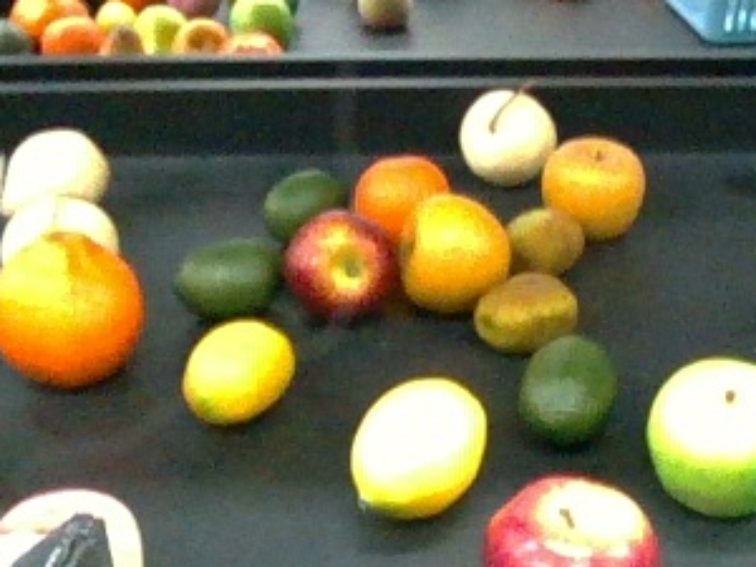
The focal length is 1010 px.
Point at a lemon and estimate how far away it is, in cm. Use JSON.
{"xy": [419, 437], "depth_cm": 55.6}
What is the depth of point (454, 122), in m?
1.028
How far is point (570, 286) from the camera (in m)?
0.795
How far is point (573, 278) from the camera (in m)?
0.803
